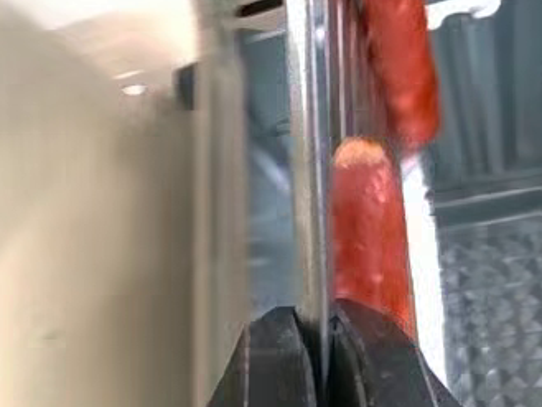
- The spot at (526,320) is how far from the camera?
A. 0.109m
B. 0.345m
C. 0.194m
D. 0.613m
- B. 0.345m
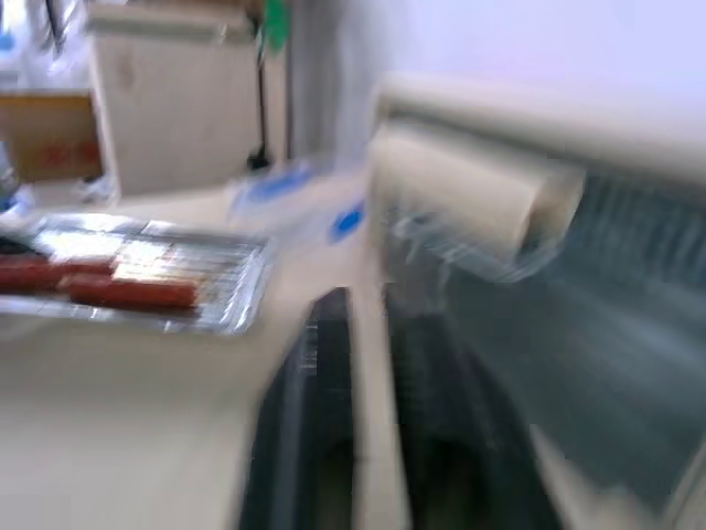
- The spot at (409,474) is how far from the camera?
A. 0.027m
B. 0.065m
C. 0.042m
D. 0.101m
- B. 0.065m
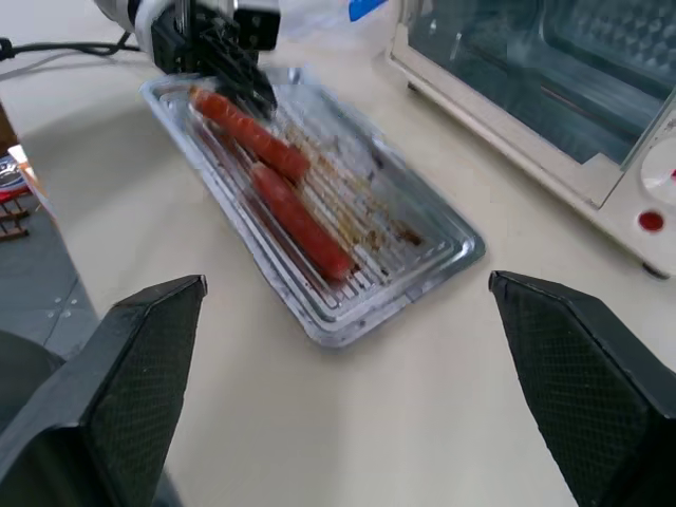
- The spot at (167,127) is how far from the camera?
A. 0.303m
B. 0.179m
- A. 0.303m
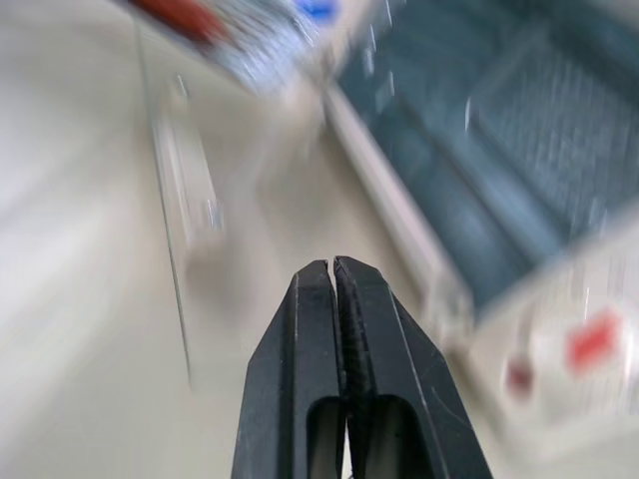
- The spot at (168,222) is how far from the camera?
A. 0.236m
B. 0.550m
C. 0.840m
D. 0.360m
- A. 0.236m
